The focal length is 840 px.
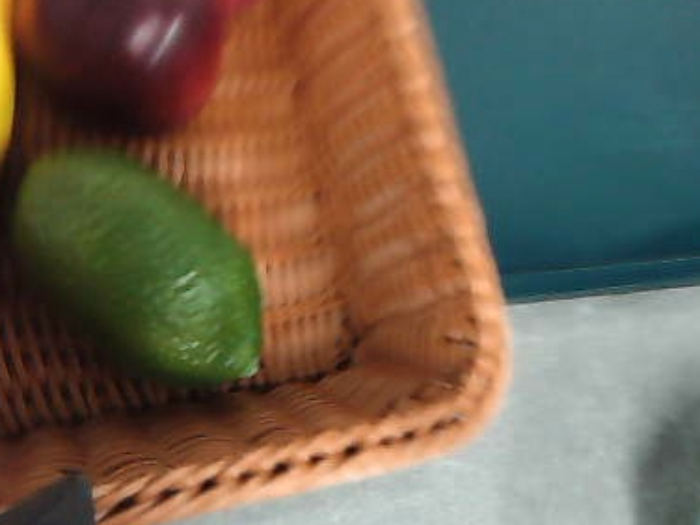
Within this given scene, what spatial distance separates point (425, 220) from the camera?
276mm

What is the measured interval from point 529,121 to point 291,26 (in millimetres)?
110

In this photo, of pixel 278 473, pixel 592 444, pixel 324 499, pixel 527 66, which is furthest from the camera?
pixel 527 66

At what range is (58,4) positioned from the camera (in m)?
0.255

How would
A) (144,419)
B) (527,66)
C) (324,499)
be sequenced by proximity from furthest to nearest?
(527,66) → (324,499) → (144,419)

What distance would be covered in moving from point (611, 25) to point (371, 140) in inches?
6.62

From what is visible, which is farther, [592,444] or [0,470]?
[592,444]

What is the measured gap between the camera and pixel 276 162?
0.316 m

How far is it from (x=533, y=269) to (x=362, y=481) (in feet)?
0.366

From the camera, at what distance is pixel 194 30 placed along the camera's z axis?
26.3 cm

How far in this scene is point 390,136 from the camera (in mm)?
288

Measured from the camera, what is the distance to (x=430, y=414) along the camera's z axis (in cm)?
24.7

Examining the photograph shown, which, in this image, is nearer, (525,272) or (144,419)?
(144,419)

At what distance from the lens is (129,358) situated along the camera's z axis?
0.243m

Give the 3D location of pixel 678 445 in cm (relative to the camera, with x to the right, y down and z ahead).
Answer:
(13.6, 7.6, 34.0)

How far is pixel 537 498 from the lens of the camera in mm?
315

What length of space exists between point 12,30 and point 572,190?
0.221 metres

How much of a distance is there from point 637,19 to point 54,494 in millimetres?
368

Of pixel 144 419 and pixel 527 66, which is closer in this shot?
pixel 144 419

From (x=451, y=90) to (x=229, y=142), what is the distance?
0.331 feet

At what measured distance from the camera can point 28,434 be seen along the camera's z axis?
0.866 feet

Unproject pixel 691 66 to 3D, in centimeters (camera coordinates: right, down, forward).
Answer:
(16.5, -9.5, 40.2)

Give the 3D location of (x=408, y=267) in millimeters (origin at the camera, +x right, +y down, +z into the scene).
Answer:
(20, 2, 282)
